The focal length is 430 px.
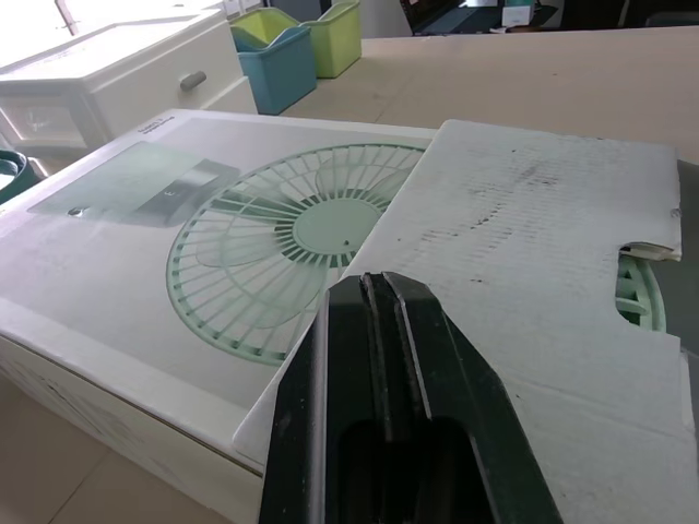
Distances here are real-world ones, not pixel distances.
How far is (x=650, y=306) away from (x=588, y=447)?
4.3 centimetres

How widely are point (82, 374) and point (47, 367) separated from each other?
0.021 metres

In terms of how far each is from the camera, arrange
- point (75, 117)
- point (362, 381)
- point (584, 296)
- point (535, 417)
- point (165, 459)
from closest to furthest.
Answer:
point (362, 381) < point (535, 417) < point (584, 296) < point (165, 459) < point (75, 117)

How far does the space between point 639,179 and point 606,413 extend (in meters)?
0.087

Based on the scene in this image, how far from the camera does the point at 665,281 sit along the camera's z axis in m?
0.110

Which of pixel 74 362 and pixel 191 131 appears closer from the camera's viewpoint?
pixel 74 362

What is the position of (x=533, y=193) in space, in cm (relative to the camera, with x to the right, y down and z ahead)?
(5.8, -2.1, 13.6)

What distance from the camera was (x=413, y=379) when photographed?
0.208 ft

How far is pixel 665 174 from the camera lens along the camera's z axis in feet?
0.442

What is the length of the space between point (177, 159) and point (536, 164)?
14.5 cm

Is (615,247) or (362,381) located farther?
(615,247)

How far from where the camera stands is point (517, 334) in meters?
0.098

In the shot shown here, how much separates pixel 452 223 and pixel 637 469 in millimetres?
76

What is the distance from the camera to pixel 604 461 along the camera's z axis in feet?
0.247

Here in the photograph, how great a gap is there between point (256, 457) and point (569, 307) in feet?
0.255

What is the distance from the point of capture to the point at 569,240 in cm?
11.8

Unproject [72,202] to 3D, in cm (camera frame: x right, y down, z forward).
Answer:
(-11.1, -2.3, 17.1)

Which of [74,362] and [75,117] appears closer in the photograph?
[74,362]

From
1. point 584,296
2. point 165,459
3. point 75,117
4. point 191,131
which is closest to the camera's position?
point 584,296

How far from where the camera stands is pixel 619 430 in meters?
0.079

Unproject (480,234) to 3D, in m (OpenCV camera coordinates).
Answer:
(0.038, -0.008, 0.125)

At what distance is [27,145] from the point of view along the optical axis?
29.2cm

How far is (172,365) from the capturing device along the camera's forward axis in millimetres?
104
